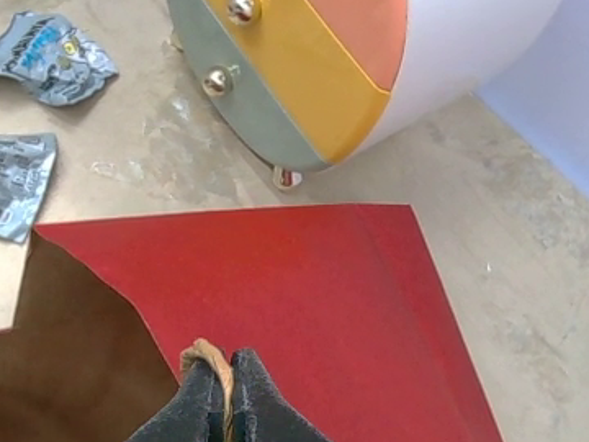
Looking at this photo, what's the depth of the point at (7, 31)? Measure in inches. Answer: Roughly 20.4 in from the viewpoint.
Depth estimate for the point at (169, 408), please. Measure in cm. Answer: The camera is 10.1 cm from the point at (169, 408).
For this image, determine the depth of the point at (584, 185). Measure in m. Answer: Depth: 0.652 m.
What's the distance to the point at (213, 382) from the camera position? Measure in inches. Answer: Maybe 4.6 in.
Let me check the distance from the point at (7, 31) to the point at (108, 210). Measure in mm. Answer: approx 175 mm
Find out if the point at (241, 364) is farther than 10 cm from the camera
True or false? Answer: True.
